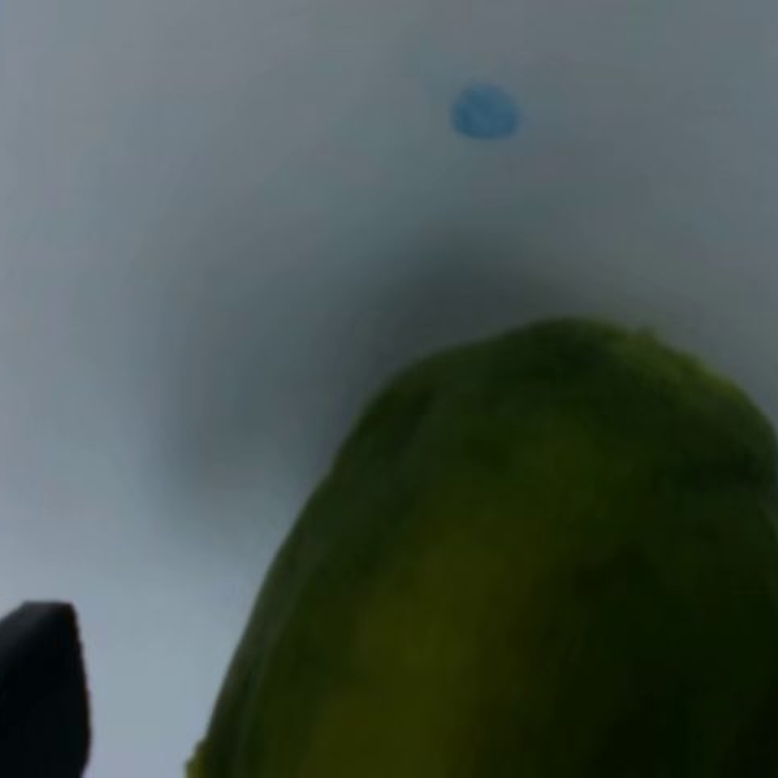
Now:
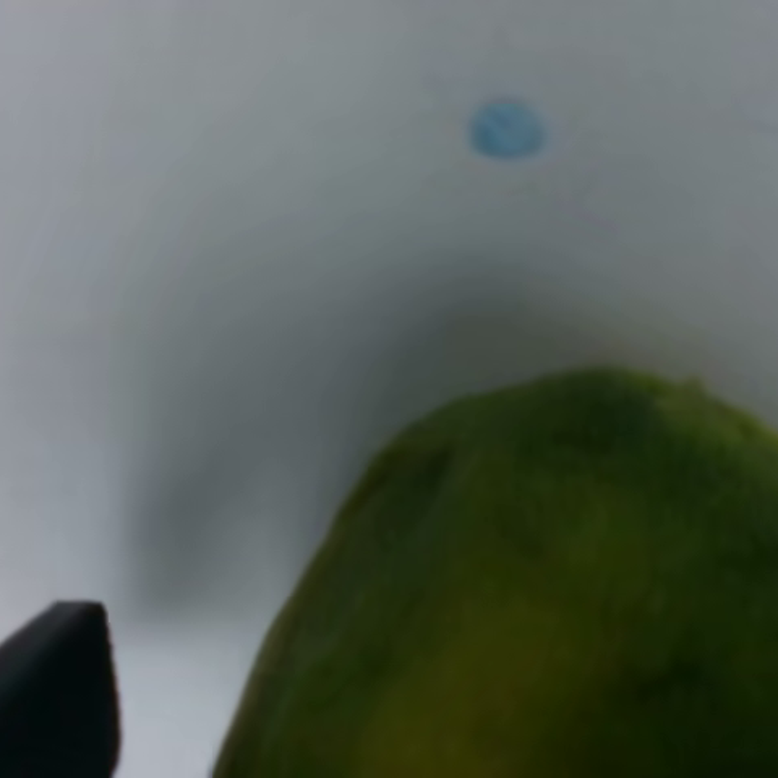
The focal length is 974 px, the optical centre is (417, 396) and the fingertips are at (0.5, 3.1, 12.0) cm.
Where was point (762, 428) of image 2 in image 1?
[702, 370]
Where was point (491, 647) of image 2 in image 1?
[462, 555]
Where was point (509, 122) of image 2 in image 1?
[487, 107]
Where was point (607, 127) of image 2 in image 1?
[574, 111]
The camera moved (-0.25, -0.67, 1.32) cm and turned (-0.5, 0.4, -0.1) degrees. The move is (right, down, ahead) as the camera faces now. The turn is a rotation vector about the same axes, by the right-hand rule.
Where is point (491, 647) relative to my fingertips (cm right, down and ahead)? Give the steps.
Same point in image 1: (462, 555)
Lens distortion: small
With the camera's turn undone = (462, 555) rotated by (0.5, -0.4, 0.1) degrees = (455, 546)
Shift in y = 546 - 647 = -101 px
Pixels from centre = 546 - 396 = 150 px
Depth = (focal length * move down - pixels from centre * move ahead) / shift = (974 * (-0.67) - 150 * 1.32) / (-101) = (-652.58 - 198) / (-101) = -850.58 / (-101) = 8.4 cm
Right of the camera = (x - centre x) * depth / focal length = (491 - 417) * 8.4 / 974 = 0.6 cm
Down from the camera = (y - centre y) * depth / focal length = (647 - 396) * 8.4 / 974 = 2.2 cm
From the fingertips = (right, down, depth) - fingertips = (0.6, 2.2, 8.4) - (0.5, 3.1, 12.0) = (0.1, -0.9, -3.6) cm
Would the fingertips close on that exact spot? no
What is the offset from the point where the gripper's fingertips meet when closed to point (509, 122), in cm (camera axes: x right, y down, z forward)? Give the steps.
Same point in image 1: (487, 107)
Lens distortion: small
With the camera's turn undone = (487, 107) rotated by (0.5, -0.4, 0.1) degrees = (481, 98)
Shift in x = 481 - 509 = -28 px
Pixels from centre = 481 - 417 = 64 px
Depth = (focal length * move right - pixels from centre * move ahead) / shift = (974 * (-0.25) - 64 * 1.32) / (-28) = (-243.5 - 84.48) / (-28) = -327.98 / (-28) = 11.7 cm
Right of the camera = (x - centre x) * depth / focal length = (509 - 417) * 11.7 / 974 = 1.1 cm
Down from the camera = (y - centre y) * depth / focal length = (122 - 396) * 11.7 / 974 = -3.3 cm
From the fingertips = (right, down, depth) - fingertips = (1.1, -3.3, 11.7) - (0.5, 3.1, 12.0) = (0.6, -6.4, -0.3) cm
Would the fingertips close on that exact spot? no
